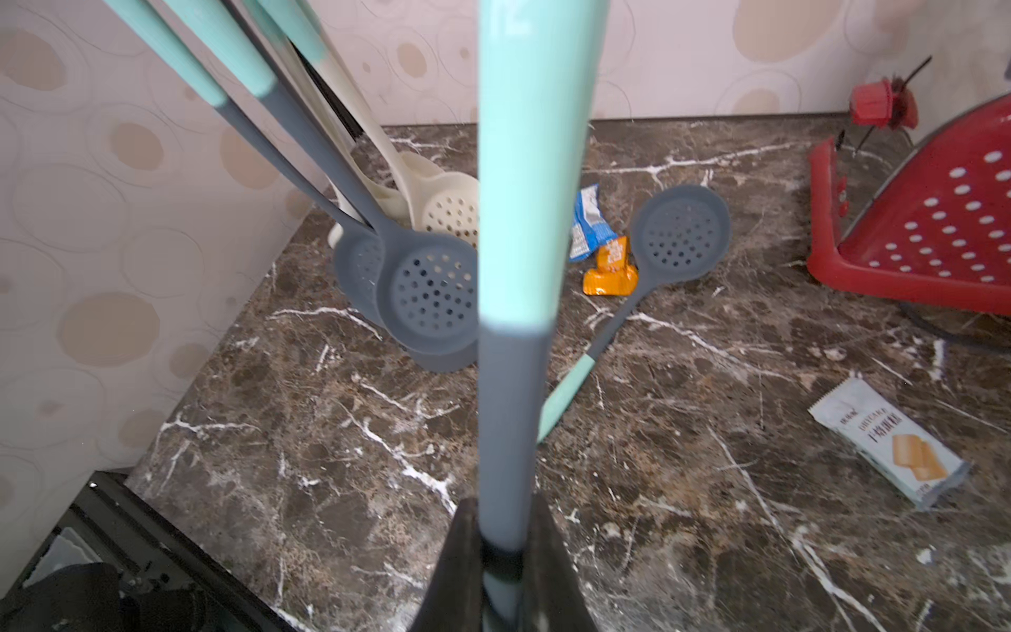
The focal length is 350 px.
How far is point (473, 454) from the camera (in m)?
0.379
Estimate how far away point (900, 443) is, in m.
0.274
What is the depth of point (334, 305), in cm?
54.5
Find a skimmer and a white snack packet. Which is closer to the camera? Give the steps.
Skimmer: at (519, 191), depth ≈ 4.6 cm
White snack packet: at (886, 440), depth ≈ 27.7 cm
Comparison: 4.6 < 27.7
Closer: skimmer
